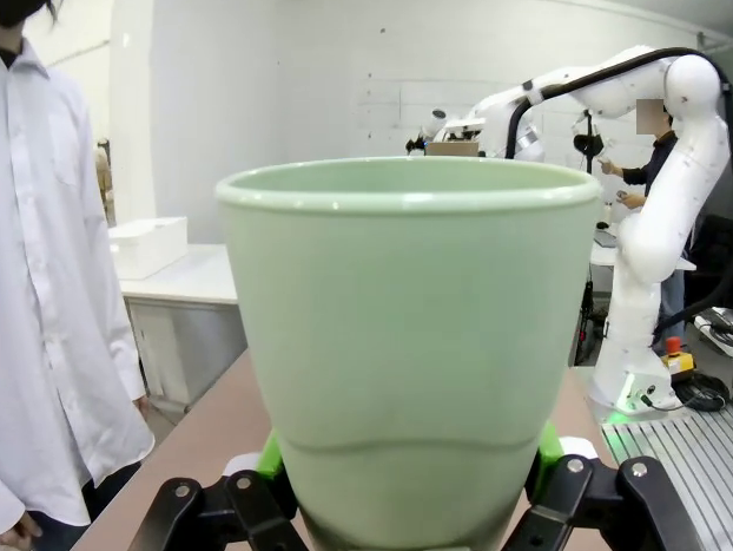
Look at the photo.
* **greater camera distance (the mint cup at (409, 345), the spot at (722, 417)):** spot at (722, 417)
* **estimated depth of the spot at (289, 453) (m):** 0.09
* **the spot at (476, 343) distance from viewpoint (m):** 0.06
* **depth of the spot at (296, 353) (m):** 0.07
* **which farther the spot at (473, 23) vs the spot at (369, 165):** spot at (473, 23)
